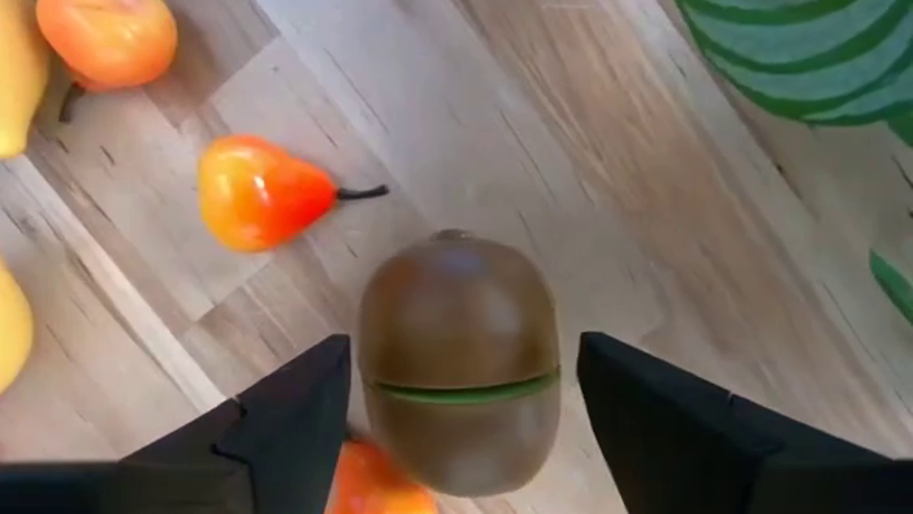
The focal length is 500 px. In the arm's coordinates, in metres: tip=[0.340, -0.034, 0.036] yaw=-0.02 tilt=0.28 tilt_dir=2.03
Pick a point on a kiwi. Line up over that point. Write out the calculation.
Kiwi: at (457, 357)
Going straight down, the gripper lands at: (475, 349)
Gap right in the image ≈ -0.004 m
Gap up in the image ≈ -0.002 m
Image right, in the arm's axes = (cos(yaw), sin(yaw)) = (cos(-0.02), sin(-0.02)) = (1.000, -0.020)
Image up, in the arm's axes = (-sin(yaw), cos(yaw)) = (0.020, 1.000)
Move = gap right × image right + gap up × image up = -0.004 × (1.000, -0.020) + (-0.002) × (0.020, 1.000) = (-0.004, -0.002) m
Goal = tip + move = (0.340, -0.034) + (-0.004, -0.002) = (0.336, -0.036) m
Length of the move = √((-0.004)² + (-0.002)²) = 0.004 m
Lined up already (within 0.02 m)? 0.004 < 0.02, so yes
